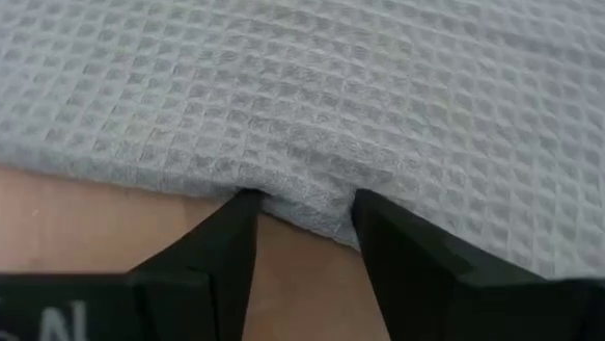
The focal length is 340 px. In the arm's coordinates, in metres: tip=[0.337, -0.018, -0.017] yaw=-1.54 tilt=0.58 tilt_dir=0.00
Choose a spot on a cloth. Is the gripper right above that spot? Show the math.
Cloth: pixel (304, 82)
Spot straight below the gripper: (304, 212)
Error right in the image ≈ 0.000 m
Error up in the image ≈ 0.042 m
Image right, in the arm's axes = (cos(yaw), sin(yaw)) = (cos(-1.54), sin(-1.54)) = (0.031, -1.000)
Image up, in the arm's axes = (-sin(yaw), cos(yaw)) = (1.000, 0.031)
Move = error right * image right + error up * image up = 0.000 * (0.031, -1.000) + 0.042 * (1.000, 0.031) = (0.042, 0.001) m
Goal = tip + move = (0.337, -0.018) + (0.042, 0.001) = (0.379, -0.017) m
Distance to move = sqrt(0.042^2 + 0.001^2) = 0.042 m
Lined up (within 0.02 m)? 0.042 >= 0.02, so no
